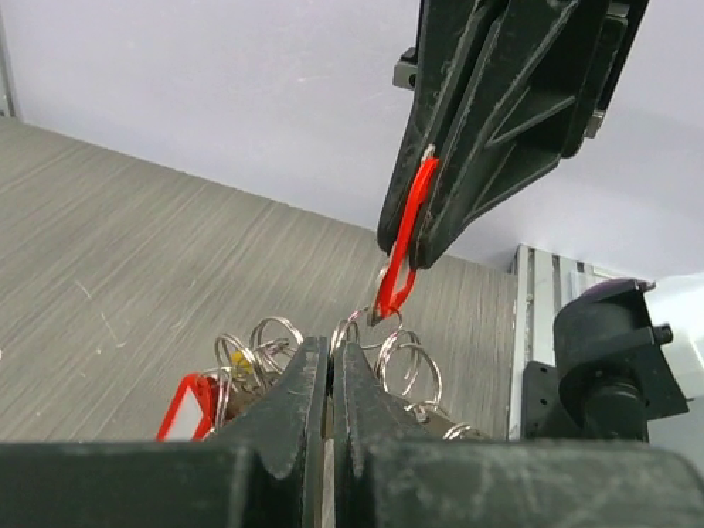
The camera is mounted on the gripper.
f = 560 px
1. What's the distance to the point at <605, 78> from the camera position (cm)? Answer in JSON.
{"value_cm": 18.1}
2. What's the distance to the point at <128, 58> from the camera position (cm)? Answer in JSON.
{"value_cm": 68.8}
3. What's the distance to the point at <13, 248> from the camera position (cm)? Answer in JSON.
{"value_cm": 51.5}
4. What's the distance to the point at <684, 317> from the camera position (cm)? Answer in JSON.
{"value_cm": 32.5}
